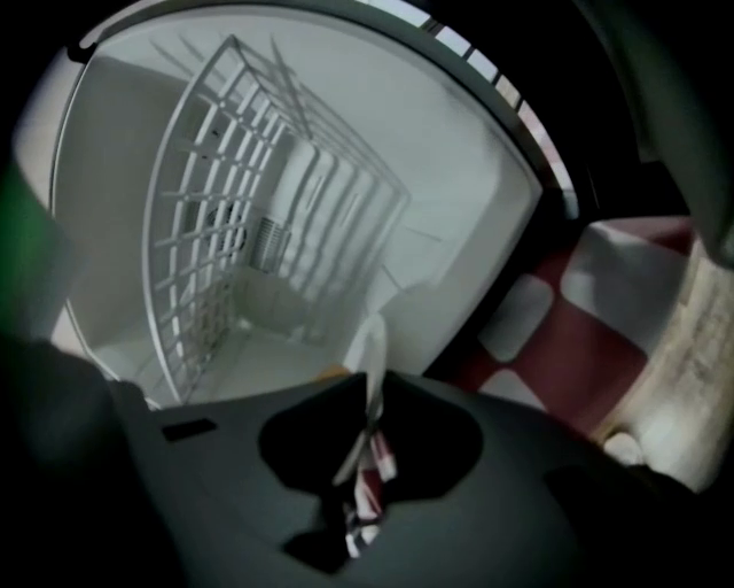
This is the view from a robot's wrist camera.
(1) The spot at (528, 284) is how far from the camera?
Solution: 11 cm
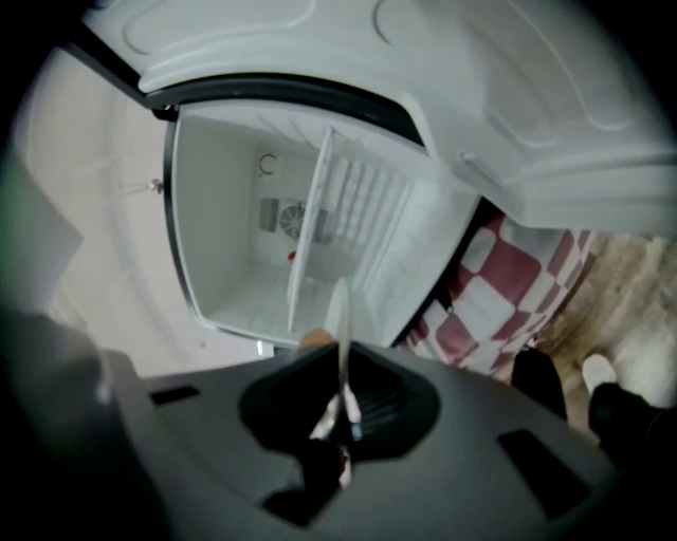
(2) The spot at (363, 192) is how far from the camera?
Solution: 35 cm
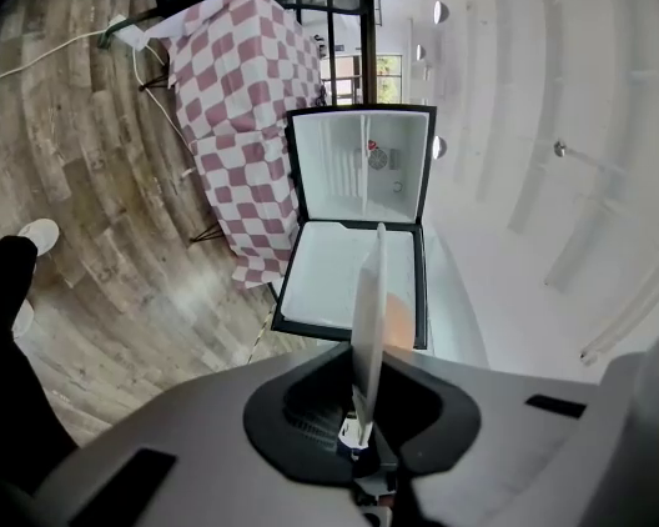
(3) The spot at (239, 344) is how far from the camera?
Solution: 154 cm
